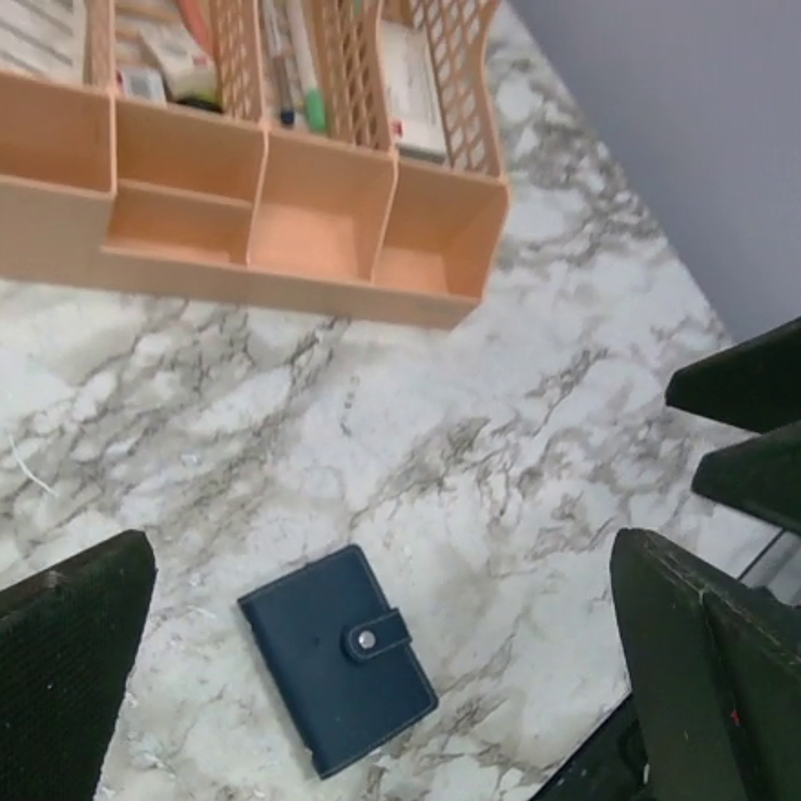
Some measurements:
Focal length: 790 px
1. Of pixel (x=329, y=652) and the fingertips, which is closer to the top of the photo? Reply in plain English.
The fingertips are nearer the top of the photo than pixel (x=329, y=652).
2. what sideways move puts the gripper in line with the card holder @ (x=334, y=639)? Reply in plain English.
Close to 0.038 m to the left.
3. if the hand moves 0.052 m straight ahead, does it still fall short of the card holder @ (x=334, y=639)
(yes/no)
Yes
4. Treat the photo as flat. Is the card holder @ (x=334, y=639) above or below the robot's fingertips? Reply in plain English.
In the photo, the card holder @ (x=334, y=639) is below the robot's fingertips.
